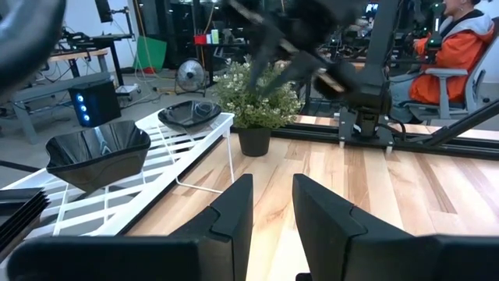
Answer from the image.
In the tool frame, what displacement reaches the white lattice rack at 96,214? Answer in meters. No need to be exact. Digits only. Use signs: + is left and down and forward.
0.14, 0.07, 0.08

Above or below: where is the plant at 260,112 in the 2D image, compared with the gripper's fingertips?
above

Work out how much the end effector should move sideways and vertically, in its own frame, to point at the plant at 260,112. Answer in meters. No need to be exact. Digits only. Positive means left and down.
-0.01, 0.06

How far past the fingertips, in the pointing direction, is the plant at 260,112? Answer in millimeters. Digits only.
393

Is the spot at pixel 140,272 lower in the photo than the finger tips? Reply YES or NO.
YES

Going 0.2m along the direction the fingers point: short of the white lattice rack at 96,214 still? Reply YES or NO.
NO

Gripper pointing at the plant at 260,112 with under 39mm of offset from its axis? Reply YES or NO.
NO

